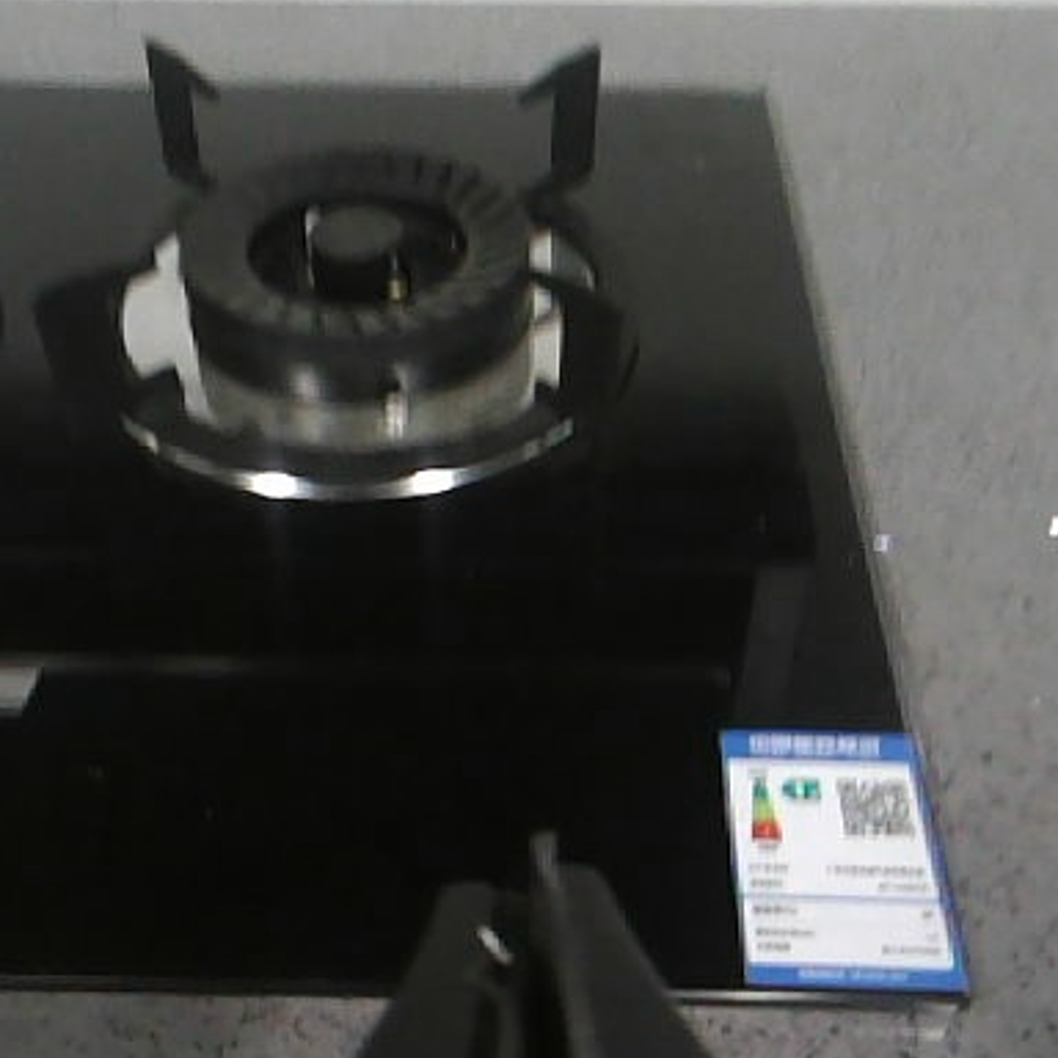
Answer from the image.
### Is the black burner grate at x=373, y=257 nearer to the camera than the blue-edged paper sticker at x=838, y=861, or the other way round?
The blue-edged paper sticker.

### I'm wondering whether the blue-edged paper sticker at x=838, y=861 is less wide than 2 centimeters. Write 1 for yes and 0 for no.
0

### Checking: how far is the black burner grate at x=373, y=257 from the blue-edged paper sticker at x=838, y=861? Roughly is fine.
Around 23 centimeters.

